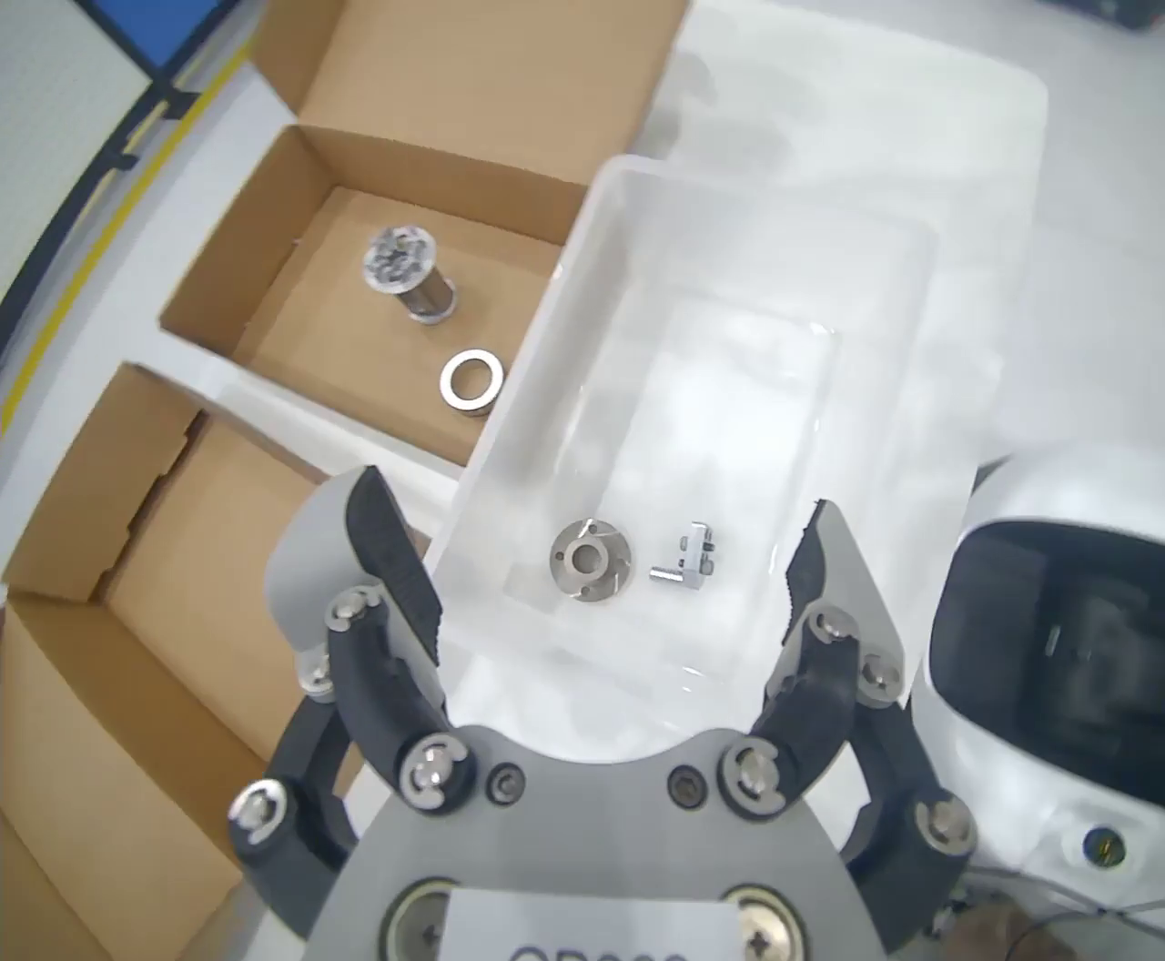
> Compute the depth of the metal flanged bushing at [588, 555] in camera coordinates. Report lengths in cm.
Close to 29.6 cm.
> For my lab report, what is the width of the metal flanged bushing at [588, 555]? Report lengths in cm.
It's about 5.5 cm across.
